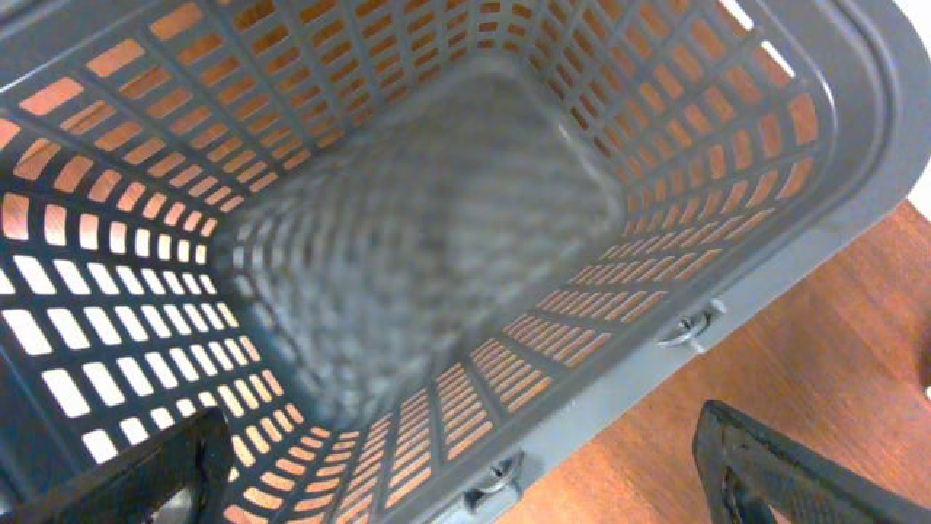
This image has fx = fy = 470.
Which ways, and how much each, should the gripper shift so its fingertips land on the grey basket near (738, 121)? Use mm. right by 171, up by 22, forward by 235
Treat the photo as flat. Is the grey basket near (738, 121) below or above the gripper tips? above
